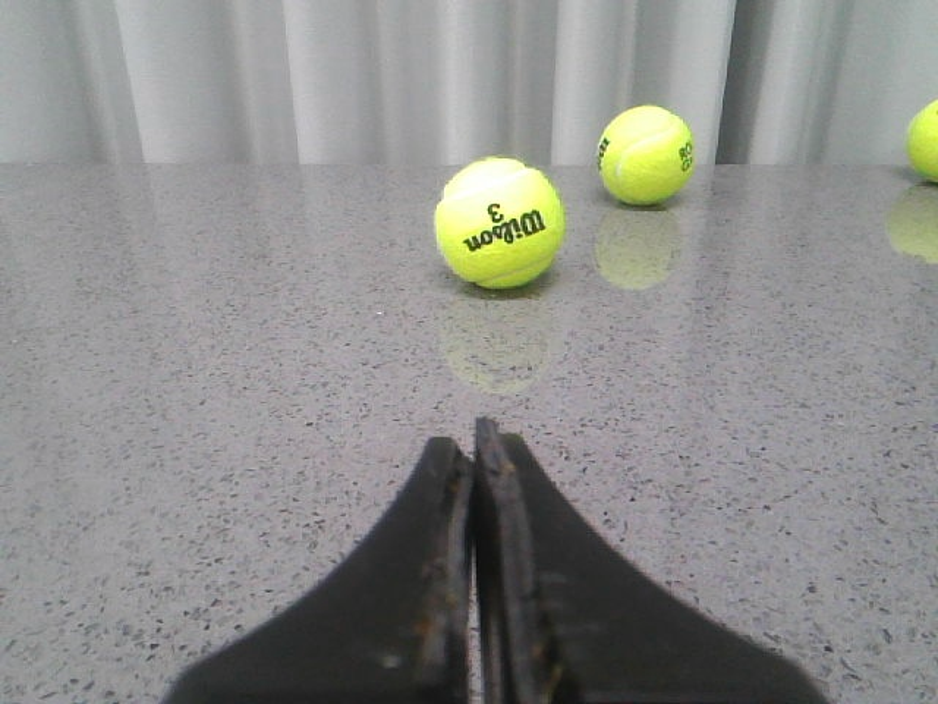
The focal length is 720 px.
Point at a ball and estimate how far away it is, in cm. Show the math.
Pixel: (500, 223)
Edge pixels: (500, 157), (500, 288)
Size in pixels = 288 - 157 = 131 px
Actual size ≈ 6.6 cm
Depth = focal length · actual size / size in pixels = 720 · 6.6 / 131 = 36.3 cm
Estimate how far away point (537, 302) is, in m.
0.365
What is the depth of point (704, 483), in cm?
23.6
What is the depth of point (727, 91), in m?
0.624
